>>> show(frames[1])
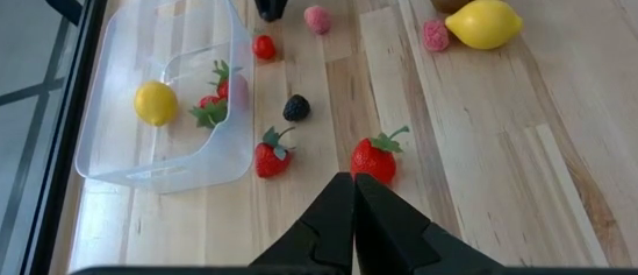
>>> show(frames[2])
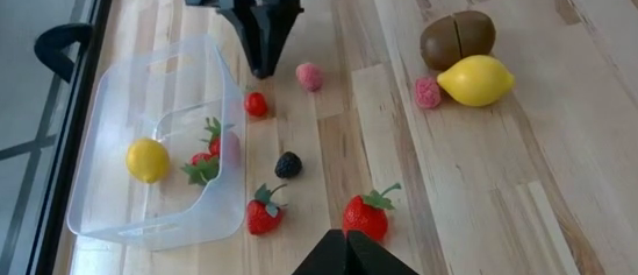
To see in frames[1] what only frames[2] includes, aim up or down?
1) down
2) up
2)
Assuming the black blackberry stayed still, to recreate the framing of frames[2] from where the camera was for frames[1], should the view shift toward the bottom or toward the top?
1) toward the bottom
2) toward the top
2)
